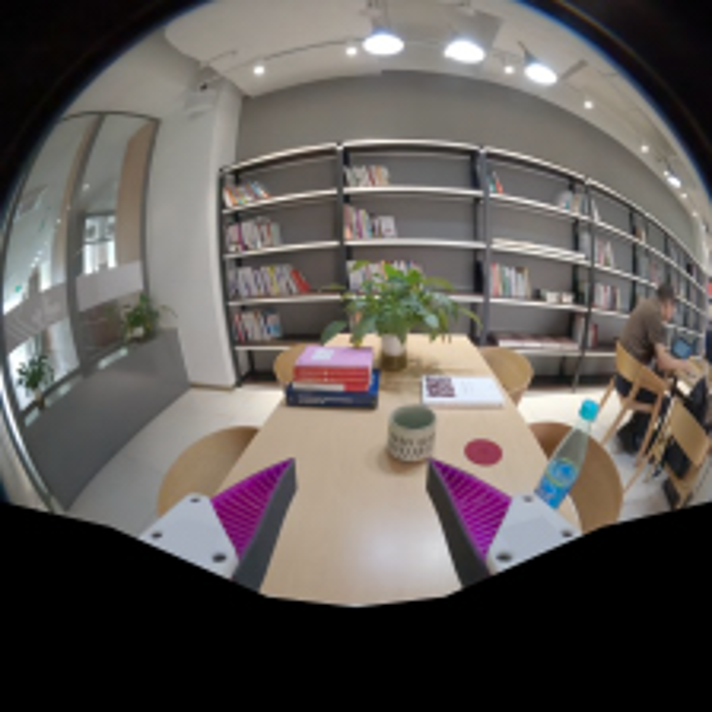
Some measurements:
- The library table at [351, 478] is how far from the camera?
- 49.9 cm
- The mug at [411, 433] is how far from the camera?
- 49.8 cm
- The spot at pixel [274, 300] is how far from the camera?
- 217.2 cm
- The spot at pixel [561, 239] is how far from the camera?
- 185.8 cm
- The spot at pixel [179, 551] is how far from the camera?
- 5.9 cm
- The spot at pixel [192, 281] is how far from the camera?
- 210.2 cm
